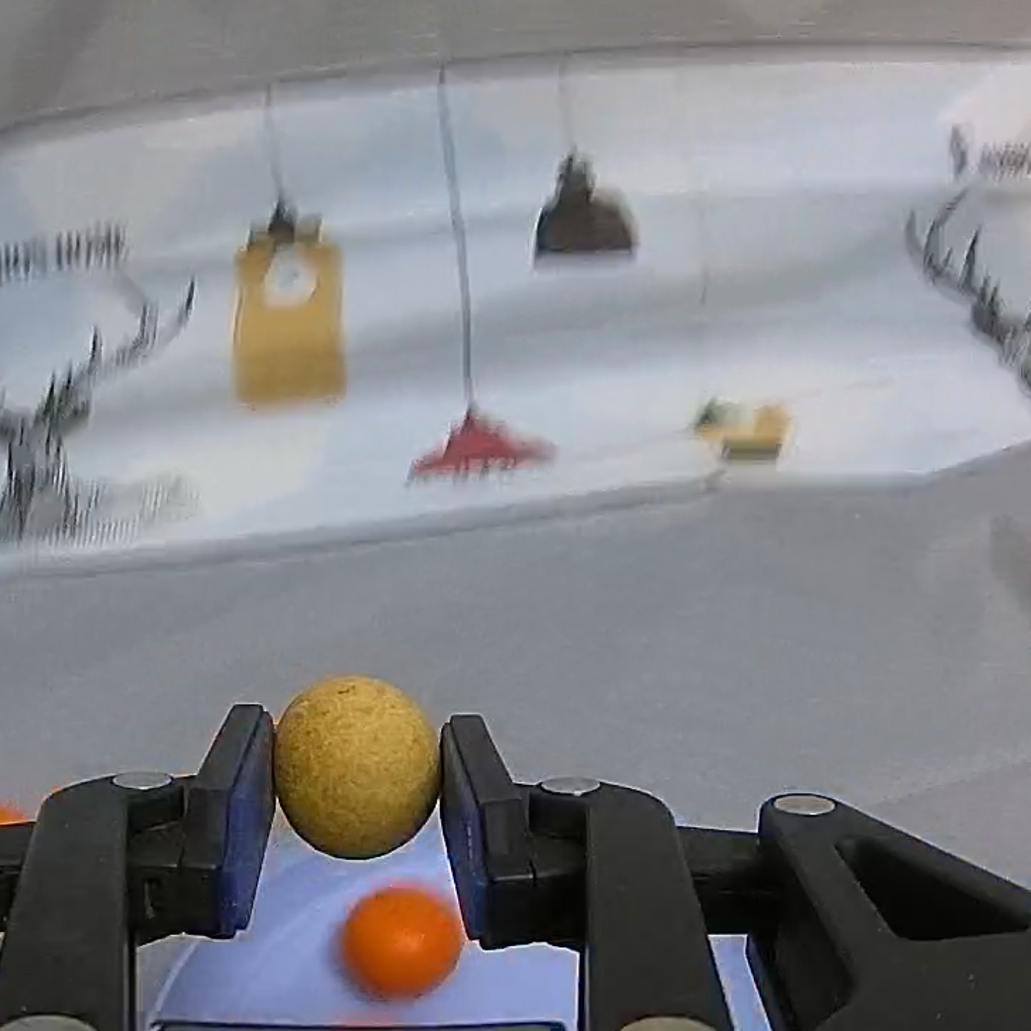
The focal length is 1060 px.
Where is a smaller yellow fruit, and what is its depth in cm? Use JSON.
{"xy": [357, 750], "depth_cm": 12.9}
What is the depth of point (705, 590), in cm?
46.0
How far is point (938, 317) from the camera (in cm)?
58.6
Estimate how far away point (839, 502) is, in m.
0.492
